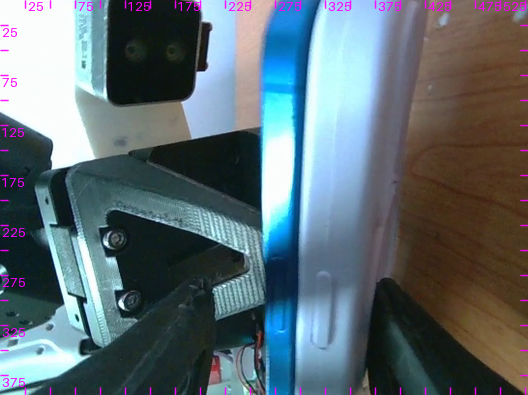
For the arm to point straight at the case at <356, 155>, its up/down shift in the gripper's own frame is two inches up.
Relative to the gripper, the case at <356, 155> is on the right.
